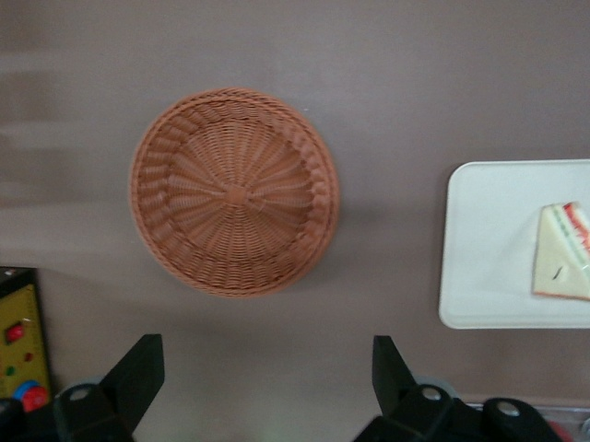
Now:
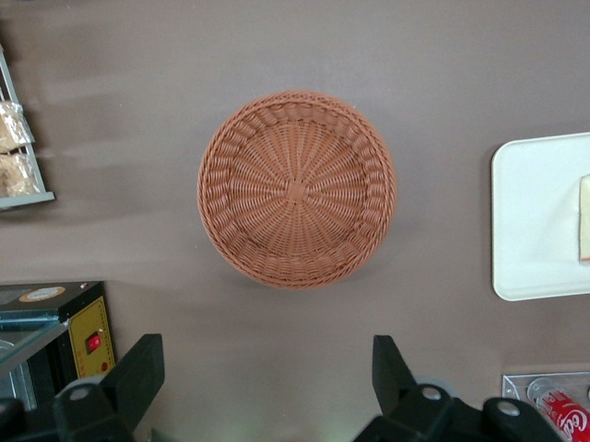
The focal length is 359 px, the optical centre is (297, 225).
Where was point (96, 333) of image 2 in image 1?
[19, 323]
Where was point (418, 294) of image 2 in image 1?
[360, 312]
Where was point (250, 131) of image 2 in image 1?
[191, 126]
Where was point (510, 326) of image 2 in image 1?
[454, 354]
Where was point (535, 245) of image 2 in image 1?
[487, 273]
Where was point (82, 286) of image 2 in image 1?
[8, 273]
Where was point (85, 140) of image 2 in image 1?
[19, 119]
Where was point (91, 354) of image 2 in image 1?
[11, 344]
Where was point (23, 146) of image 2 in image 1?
out of view
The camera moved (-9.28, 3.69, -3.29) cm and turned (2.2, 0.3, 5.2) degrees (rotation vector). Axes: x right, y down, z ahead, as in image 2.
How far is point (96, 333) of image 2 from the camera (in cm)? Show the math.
Same point in image 1: (19, 323)
Lens distortion: small
With the camera's turn undone = (19, 323) rotated by (-2.2, -0.3, -5.2) degrees = (23, 364)
Parallax in x = 23 - 96 = -73 px
Pixels from centre = 23 - 297 = -274 px
Depth = (focal length * move right - pixels from centre * move ahead) / parallax = (359 * (-9.28) - (-274) * (-3.29)) / (-73) = (-3331.52 - 901.46) / (-73) = -4232.98 / (-73) = 58.0 cm
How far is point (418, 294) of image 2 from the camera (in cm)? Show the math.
Same point in image 1: (360, 312)
Lens distortion: small
With the camera's turn undone = (360, 312) rotated by (-2.2, -0.3, -5.2) degrees = (367, 321)
Parallax in x = 367 - 418 = -51 px
Pixels from centre = 367 - 297 = 70 px
Depth = (focal length * move right - pixels from centre * move ahead) / parallax = (359 * (-9.28) - 70 * (-3.29)) / (-51) = (-3331.52 - (-230.3)) / (-51) = -3101.22 / (-51) = 60.8 cm
